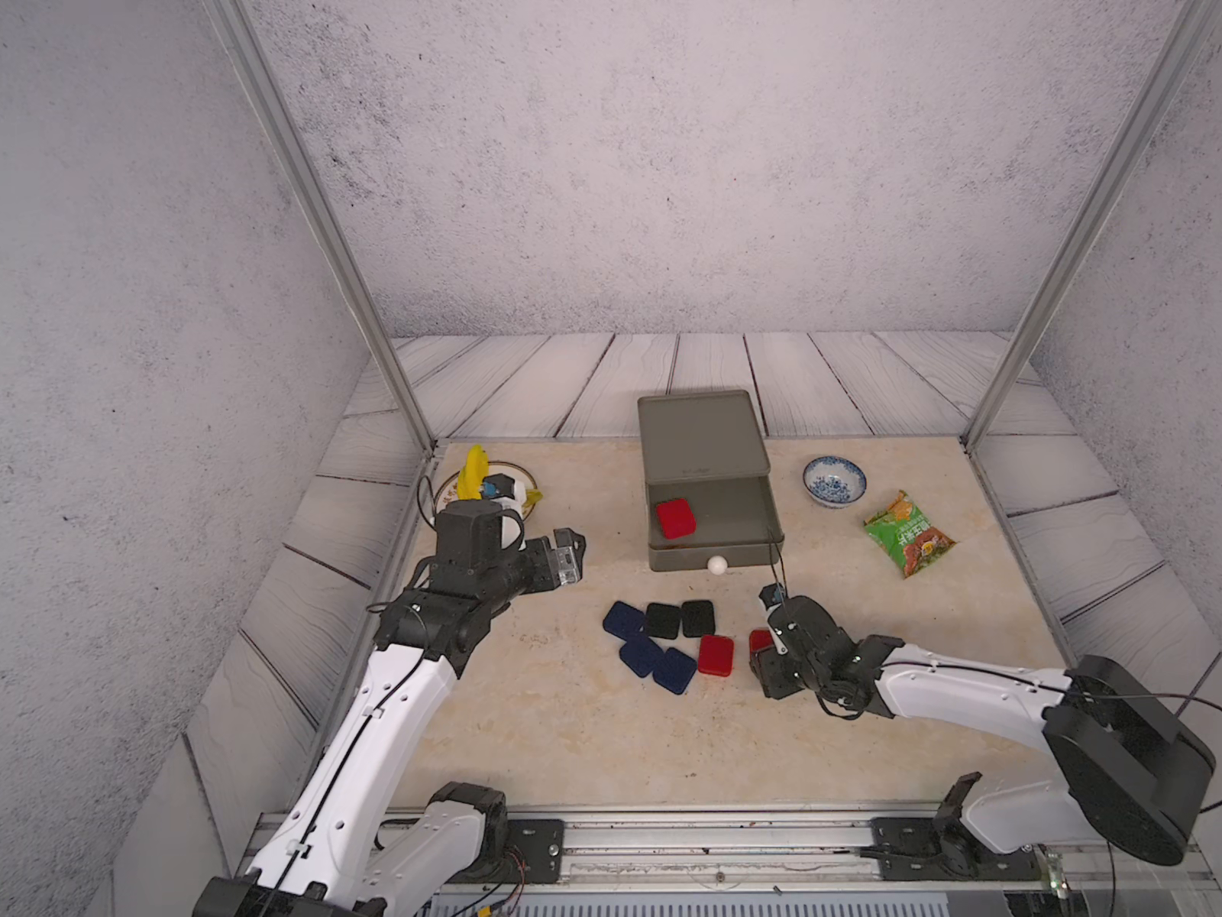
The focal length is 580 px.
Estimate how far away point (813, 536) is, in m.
1.076
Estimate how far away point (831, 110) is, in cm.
80.9
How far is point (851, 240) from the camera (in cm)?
95.0
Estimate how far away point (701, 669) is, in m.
0.909
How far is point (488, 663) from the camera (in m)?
0.920
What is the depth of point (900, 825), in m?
0.761
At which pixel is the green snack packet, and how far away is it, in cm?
(903, 529), 101.2 cm
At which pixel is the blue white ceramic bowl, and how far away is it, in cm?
(835, 483), 113.8 cm
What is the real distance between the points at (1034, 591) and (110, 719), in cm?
130.8
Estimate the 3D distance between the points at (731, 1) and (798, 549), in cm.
81.8
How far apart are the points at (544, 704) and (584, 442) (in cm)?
56.7
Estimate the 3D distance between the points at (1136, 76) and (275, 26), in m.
1.131
